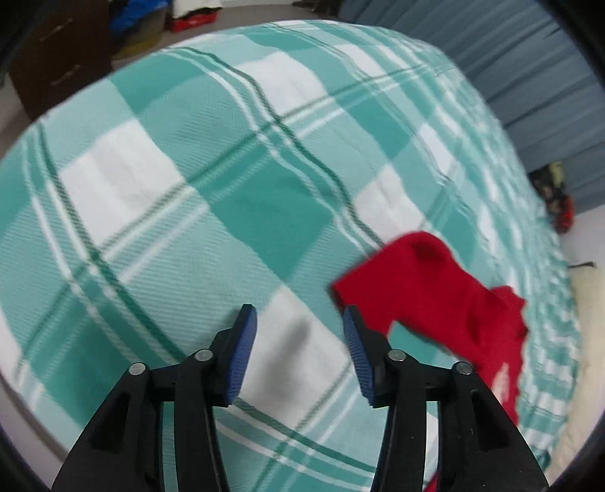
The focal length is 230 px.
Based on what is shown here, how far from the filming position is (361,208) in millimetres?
183

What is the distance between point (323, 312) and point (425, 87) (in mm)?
477

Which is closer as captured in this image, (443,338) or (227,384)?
(227,384)

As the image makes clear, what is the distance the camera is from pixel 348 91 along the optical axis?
8.13 inches

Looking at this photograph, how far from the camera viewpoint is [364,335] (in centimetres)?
8.9

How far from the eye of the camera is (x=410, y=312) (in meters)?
0.172

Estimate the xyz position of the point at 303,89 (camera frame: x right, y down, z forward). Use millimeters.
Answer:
(3, -149, 180)

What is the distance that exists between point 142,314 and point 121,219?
0.054 metres

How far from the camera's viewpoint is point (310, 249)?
6.11 inches

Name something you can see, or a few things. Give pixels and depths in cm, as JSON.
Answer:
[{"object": "teal-and-white plaid blanket", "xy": [226, 189], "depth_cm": 13.9}]

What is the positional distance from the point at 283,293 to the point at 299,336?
0.094 ft

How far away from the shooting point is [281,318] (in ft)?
0.442

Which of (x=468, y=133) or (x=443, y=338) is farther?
(x=468, y=133)

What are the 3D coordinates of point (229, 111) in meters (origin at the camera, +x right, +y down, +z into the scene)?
(-0.052, -0.101, 0.144)

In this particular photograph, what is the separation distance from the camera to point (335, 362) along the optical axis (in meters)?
0.143

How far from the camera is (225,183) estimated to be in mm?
139

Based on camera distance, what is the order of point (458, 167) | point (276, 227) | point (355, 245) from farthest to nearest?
point (458, 167), point (355, 245), point (276, 227)

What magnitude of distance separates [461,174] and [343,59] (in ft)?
0.797
